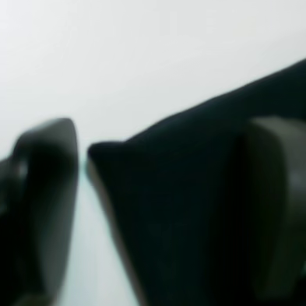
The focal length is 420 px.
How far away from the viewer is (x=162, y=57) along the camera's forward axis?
0.132m

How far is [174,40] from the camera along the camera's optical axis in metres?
0.134

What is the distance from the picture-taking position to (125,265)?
4.46 inches

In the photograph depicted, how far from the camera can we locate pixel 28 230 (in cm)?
8.3

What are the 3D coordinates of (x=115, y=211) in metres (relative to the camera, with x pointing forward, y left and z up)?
(0.111, 0.010, -0.015)

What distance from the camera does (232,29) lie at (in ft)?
0.460

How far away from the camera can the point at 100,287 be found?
4.53 inches

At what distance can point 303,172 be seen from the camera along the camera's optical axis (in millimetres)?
79

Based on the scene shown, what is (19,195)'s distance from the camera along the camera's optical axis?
7.9 cm

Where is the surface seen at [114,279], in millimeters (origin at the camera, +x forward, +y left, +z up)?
(114, 10, -34)

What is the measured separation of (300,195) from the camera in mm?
79
